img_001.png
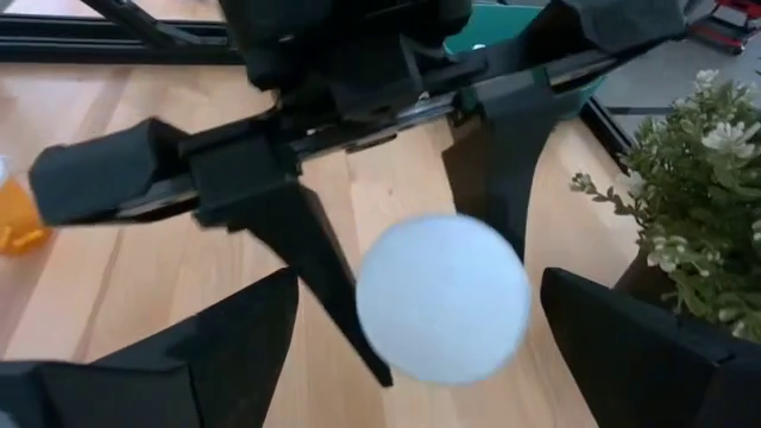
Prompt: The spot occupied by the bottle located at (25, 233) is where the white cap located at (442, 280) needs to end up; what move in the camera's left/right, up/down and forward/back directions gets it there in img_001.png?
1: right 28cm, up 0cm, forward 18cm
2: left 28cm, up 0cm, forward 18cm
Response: 2: left 28cm, up 0cm, forward 18cm

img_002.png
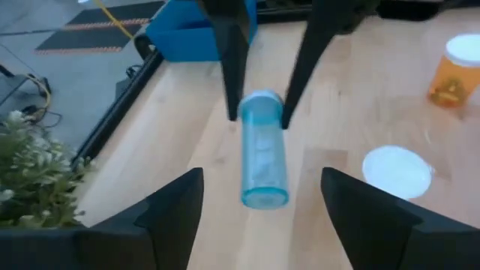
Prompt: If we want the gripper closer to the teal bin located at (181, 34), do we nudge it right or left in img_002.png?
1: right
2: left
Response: 2: left

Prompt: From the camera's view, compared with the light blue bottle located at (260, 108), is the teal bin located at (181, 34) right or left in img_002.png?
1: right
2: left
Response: 2: left

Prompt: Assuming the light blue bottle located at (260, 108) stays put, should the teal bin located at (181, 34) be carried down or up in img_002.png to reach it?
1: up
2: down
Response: 2: down

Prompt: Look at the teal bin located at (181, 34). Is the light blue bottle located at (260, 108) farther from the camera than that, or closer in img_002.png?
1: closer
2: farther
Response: 1: closer

